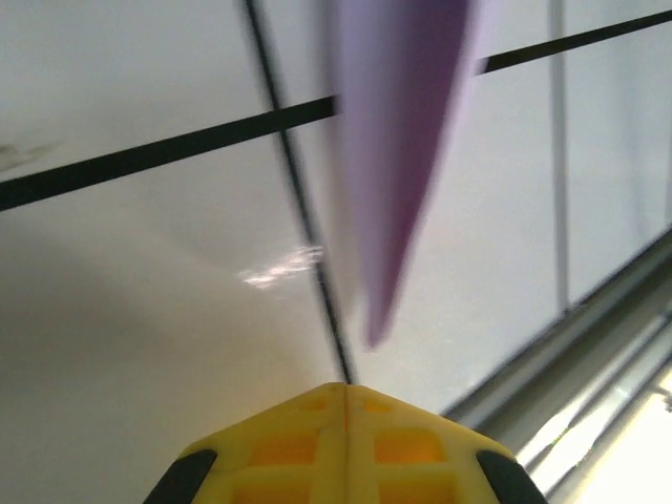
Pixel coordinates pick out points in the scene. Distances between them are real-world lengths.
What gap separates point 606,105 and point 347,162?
0.121 meters

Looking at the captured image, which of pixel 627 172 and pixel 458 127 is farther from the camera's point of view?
pixel 627 172

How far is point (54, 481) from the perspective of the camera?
0.237 ft

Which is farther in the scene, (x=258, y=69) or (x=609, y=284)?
(x=609, y=284)

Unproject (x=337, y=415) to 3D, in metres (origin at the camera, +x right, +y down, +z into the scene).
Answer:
(0.001, 0.029, 0.075)

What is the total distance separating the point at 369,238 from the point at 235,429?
0.169ft

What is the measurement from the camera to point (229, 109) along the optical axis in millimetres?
77

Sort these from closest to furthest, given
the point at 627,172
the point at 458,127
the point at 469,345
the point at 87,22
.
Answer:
the point at 87,22 < the point at 458,127 < the point at 469,345 < the point at 627,172

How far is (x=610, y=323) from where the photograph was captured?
19.4cm

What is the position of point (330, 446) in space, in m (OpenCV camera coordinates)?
(-0.001, 0.030, 0.065)

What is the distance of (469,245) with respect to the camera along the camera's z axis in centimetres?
12.4

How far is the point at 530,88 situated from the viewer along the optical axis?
126mm

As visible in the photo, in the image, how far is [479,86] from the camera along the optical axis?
0.113 meters

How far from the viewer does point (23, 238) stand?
63 mm

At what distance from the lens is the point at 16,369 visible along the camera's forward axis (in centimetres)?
6.6

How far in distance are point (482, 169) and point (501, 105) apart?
0.063 ft

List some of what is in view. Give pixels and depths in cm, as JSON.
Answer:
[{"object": "blurred paper plane", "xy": [397, 158], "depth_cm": 10.0}]

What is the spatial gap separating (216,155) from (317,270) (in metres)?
0.033
